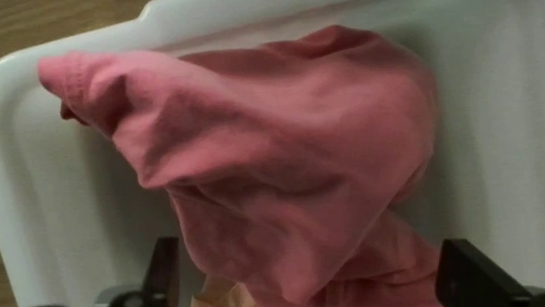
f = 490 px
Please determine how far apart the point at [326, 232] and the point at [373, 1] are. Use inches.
It's about 4 inches.

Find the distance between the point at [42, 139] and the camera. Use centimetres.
That's 26 centimetres.

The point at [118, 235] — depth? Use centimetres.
The camera is 31 centimetres from the point at [118, 235].

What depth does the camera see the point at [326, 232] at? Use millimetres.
Roughly 225 millimetres from the viewpoint.

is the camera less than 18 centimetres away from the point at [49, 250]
Nope

